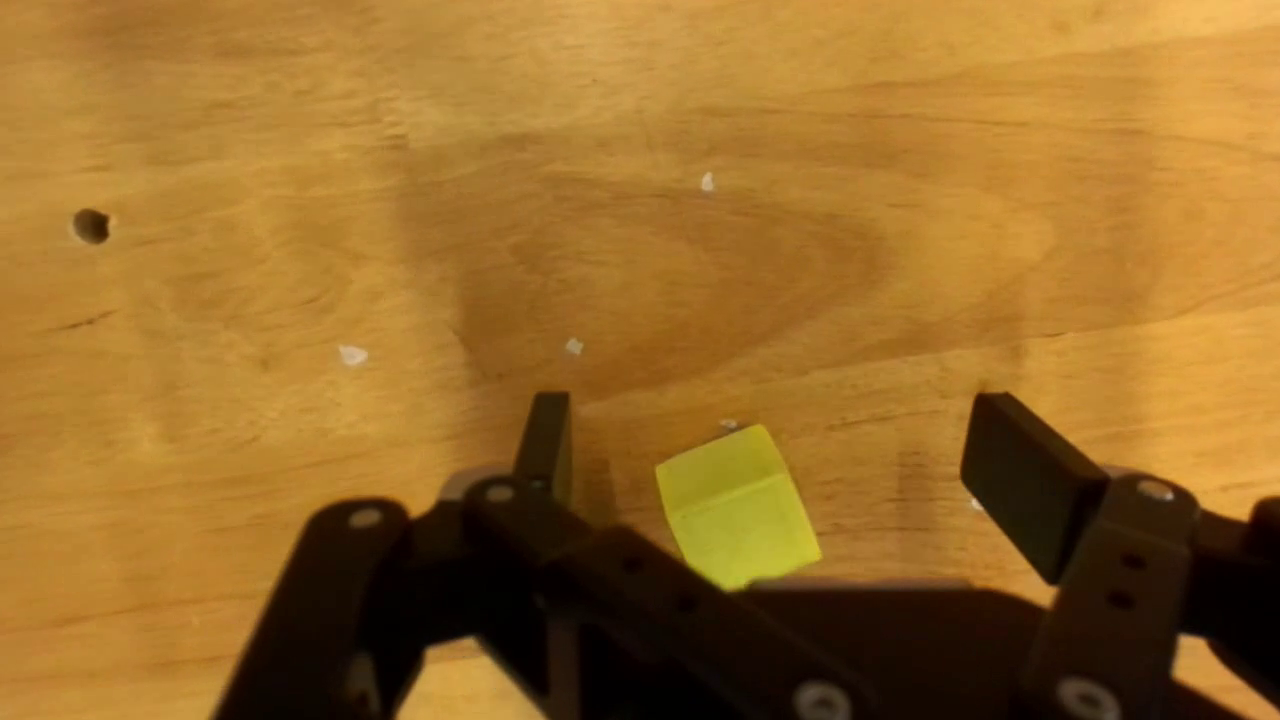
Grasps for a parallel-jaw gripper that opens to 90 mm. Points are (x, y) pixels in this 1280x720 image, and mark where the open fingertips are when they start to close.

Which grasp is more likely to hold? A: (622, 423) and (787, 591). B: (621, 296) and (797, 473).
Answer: A

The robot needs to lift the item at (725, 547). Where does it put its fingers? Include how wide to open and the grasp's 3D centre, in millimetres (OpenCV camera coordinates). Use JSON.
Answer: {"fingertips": [[636, 526], [822, 461]], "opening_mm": 56, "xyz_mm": [24, 38, 209]}

